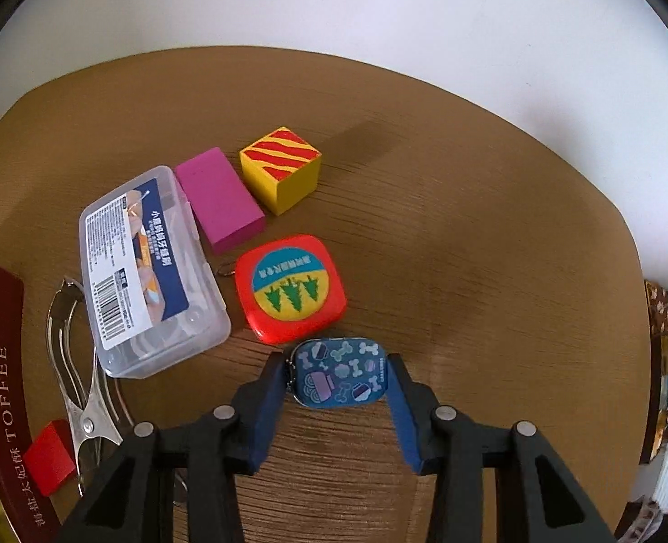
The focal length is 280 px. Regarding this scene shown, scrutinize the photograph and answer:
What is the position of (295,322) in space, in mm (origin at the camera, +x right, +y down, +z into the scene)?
(-17, 22, 120)

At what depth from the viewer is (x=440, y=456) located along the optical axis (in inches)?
2.40

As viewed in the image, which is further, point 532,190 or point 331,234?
point 532,190

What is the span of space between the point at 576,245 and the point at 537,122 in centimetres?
15.4

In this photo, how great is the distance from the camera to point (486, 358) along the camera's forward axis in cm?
15.1

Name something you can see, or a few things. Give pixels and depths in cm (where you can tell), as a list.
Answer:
- magenta block (221, 198): 14.3 cm
- metal clip (89, 423)
- small red block (49, 457)
- blue label (151, 273)
- small blue patterned tin (339, 375): 11.1 cm
- red rounded tin (292, 289): 12.3 cm

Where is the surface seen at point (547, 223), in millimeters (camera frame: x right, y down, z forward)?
(193, -46, 199)

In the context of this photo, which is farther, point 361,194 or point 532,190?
point 532,190

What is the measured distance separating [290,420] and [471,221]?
0.172 metres

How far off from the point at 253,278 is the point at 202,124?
14.0 cm

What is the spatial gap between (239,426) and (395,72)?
0.311m

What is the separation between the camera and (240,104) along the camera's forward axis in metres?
0.184

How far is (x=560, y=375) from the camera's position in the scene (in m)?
0.156

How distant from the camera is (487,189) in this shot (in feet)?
0.637

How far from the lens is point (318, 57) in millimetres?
221

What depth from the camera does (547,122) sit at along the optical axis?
0.738 feet

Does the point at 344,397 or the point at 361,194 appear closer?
the point at 344,397

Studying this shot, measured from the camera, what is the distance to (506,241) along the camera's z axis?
0.181m
